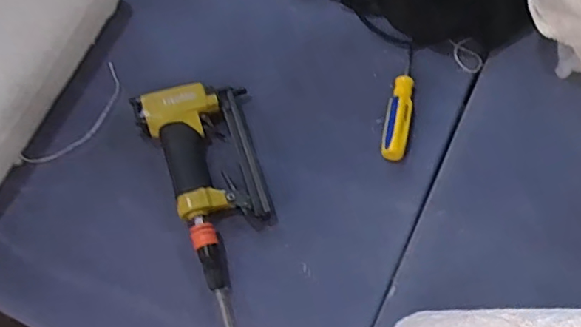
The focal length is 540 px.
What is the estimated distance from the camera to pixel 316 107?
0.742 m

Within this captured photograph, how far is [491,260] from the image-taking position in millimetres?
661

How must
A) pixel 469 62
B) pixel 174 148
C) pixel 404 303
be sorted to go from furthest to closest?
pixel 469 62 → pixel 174 148 → pixel 404 303

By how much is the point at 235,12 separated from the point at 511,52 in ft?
1.303

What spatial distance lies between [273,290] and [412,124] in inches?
10.82

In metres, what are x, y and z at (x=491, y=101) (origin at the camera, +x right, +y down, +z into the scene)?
(0.266, -0.082, 0.718)

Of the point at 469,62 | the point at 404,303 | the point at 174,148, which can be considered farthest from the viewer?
the point at 469,62

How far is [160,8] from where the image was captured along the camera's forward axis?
0.805 m

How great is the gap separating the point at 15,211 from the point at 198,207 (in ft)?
0.781

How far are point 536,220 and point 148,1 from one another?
61.9 centimetres

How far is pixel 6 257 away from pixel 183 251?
20.8 cm

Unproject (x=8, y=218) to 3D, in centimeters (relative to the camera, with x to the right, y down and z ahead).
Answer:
(-35.1, 6.8, 67.5)

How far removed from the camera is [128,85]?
2.529 ft

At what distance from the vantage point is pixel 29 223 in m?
0.673

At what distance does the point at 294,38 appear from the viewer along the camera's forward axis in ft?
2.592

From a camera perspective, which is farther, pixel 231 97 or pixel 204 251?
pixel 231 97

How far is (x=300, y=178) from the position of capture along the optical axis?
0.697 meters

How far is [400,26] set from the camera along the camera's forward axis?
77.0 cm

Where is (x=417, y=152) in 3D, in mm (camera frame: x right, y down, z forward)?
(162, -15, 696)

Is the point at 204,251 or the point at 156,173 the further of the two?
the point at 156,173

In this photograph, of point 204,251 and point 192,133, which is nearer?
point 204,251

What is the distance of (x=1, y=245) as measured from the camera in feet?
2.143

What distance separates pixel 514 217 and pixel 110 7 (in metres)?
0.633
